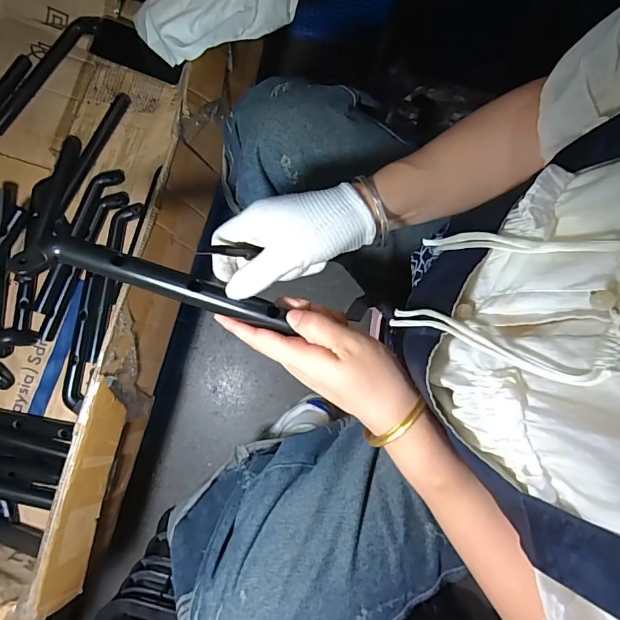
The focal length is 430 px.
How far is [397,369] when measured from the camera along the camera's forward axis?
314mm

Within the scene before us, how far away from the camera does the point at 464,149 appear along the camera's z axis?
347mm

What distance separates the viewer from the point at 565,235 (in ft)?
0.818

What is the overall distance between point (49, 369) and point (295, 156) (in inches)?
18.54

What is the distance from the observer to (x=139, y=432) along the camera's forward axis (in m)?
0.591

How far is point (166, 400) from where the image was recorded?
2.732 ft

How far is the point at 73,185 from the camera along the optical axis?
0.624 m

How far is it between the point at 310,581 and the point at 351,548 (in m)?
0.048

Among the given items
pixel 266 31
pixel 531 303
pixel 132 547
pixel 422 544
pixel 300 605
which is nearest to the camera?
pixel 531 303

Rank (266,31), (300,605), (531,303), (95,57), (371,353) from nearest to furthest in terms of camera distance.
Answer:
(531,303), (371,353), (300,605), (266,31), (95,57)

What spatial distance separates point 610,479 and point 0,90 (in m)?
0.837

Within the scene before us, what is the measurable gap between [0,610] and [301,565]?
33.7 cm

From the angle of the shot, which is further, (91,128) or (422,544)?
(91,128)

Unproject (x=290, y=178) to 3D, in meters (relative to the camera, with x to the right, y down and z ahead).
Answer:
(-0.023, -0.147, 0.457)

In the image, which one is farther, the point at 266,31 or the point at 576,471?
the point at 266,31

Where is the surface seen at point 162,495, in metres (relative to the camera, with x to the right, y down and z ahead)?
(-0.284, 0.344, 0.824)

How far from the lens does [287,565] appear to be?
419 millimetres

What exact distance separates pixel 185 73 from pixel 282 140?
0.716 feet

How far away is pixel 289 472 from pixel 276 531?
64mm

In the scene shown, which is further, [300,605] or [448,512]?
[300,605]

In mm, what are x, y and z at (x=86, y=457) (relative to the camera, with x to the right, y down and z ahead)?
(-257, 165, 484)

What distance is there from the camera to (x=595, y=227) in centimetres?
23.8

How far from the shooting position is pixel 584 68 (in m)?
0.269
